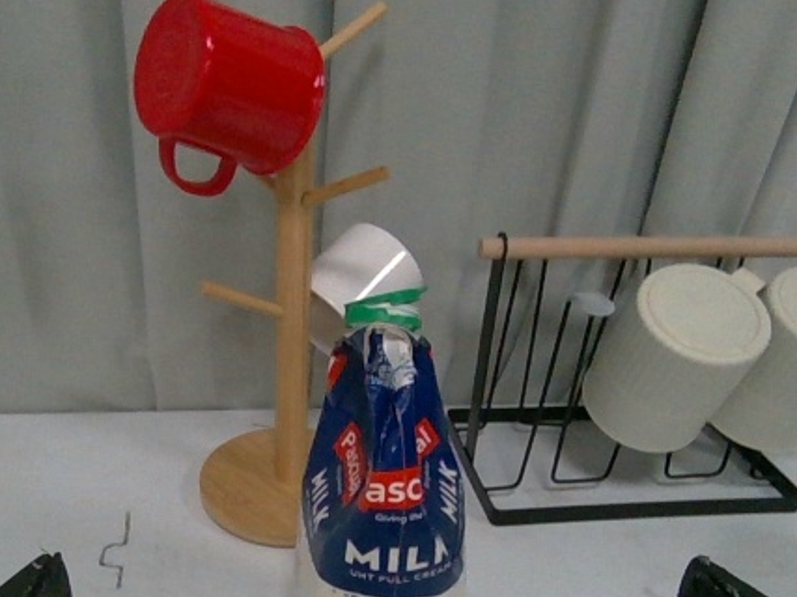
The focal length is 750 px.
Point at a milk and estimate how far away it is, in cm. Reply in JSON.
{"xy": [381, 560], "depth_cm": 27.8}
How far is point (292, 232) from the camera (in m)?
0.42
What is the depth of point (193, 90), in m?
0.33
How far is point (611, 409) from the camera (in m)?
0.47
